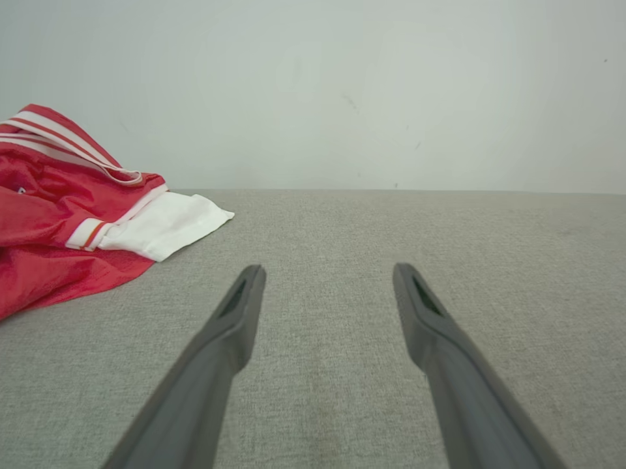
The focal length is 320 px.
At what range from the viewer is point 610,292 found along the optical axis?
0.239 m

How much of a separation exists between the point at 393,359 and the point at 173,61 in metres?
0.566

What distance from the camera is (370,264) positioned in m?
0.260

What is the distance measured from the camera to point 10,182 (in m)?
0.246

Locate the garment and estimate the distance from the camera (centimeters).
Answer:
(15, 221), 20.8 centimeters

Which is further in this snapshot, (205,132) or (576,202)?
(205,132)

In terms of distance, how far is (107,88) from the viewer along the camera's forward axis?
0.529 metres

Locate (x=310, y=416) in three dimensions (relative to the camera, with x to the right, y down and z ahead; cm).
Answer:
(-0.1, 9.2, 16.2)

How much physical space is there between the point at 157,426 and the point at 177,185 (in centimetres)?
64.0

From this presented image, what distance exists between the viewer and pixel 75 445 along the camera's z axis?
0.148 m

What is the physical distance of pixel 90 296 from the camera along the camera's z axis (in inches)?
8.95

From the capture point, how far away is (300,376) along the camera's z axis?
0.589ft

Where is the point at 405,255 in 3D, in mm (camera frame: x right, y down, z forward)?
(80, 18, 273)

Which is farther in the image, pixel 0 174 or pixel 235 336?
pixel 0 174

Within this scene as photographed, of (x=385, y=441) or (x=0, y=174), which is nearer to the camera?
(x=385, y=441)

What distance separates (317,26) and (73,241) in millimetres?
492

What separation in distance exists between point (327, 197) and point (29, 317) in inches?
11.03

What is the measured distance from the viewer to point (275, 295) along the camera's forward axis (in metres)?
0.230
